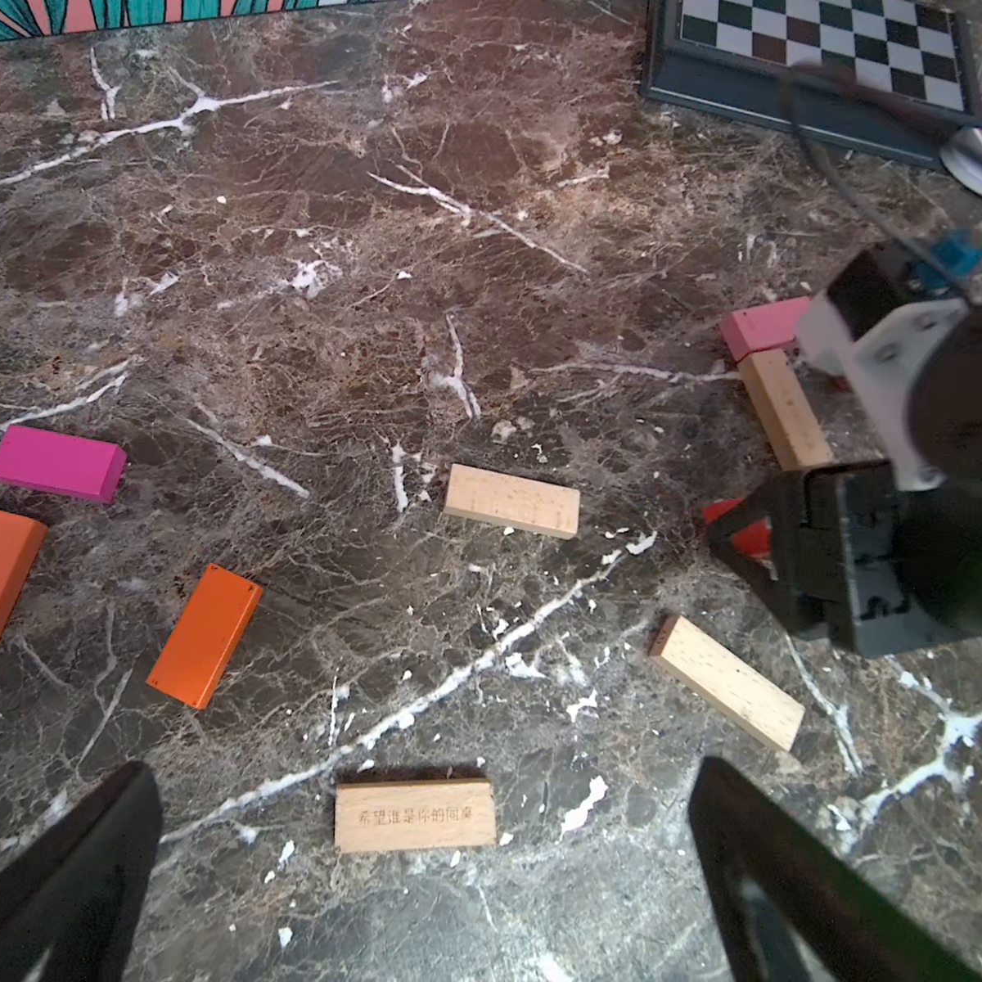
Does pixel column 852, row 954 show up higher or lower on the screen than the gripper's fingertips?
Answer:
lower
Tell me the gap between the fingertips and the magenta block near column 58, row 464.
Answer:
28 cm
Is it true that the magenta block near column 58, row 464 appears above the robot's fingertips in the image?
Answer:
yes
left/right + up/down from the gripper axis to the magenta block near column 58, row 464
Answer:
left: 19 cm and down: 4 cm
